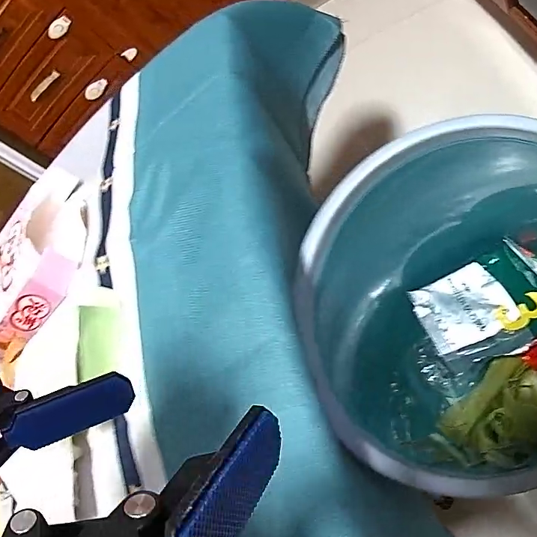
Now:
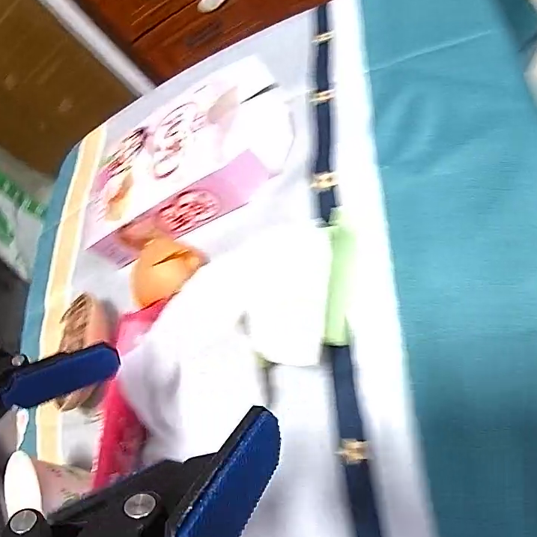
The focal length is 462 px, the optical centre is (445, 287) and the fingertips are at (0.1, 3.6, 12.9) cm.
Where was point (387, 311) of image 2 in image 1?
[139, 372]
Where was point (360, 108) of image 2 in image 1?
[126, 188]
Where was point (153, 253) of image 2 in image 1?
[10, 352]
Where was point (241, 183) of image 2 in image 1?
[55, 281]
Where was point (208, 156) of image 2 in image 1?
[29, 264]
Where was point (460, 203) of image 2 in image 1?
[177, 258]
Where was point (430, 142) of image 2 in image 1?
[162, 206]
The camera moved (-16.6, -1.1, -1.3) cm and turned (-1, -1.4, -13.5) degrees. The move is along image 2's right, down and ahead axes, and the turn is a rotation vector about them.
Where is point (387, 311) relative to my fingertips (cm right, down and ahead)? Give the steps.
In image 1: (139, 372)
Lens distortion: too large to triangulate
Estimated depth ~ 26.5 cm
Right of the camera = (x - centre x) * depth / focal length = (387 - 445) * 26.5 / 462 = -3.3 cm
Down from the camera = (y - centre y) * depth / focal length = (311 - 287) * 26.5 / 462 = 1.4 cm
Offset = (right, down, depth) - fingertips = (-3.3, 1.4, 26.5) - (0.1, 3.6, 12.9) = (-3.4, -2.2, 13.6) cm
Between the fingers? no
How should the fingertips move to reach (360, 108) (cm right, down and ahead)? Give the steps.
In image 1: (126, 188)
Lens distortion: too large to triangulate
Estimated depth ~ 32.7 cm
Right of the camera ~ -6.4 cm
Down from the camera ~ -13.5 cm
Offset = (right, down, depth) - fingertips = (-6.4, -13.5, 32.7) - (0.1, 3.6, 12.9) = (-6.5, -17.1, 19.8) cm
Between the fingers? no
